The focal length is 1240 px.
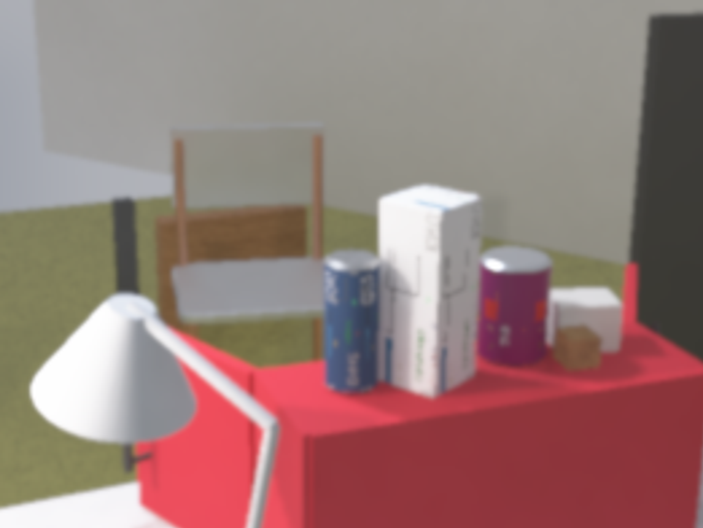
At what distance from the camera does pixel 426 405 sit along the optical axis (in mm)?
1187

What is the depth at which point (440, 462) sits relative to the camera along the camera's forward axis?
3.874ft

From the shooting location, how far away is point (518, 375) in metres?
1.26

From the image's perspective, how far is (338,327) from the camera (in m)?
1.19

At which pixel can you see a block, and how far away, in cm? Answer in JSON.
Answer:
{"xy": [577, 348], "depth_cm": 126.2}

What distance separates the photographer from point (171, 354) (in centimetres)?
107.7

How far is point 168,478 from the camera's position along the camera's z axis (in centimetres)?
142.0

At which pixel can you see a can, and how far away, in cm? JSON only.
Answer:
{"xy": [351, 321], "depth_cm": 118.0}

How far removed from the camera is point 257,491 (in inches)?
40.63

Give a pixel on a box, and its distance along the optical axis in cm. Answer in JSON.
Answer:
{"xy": [429, 289], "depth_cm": 117.4}

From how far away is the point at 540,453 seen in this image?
4.004ft
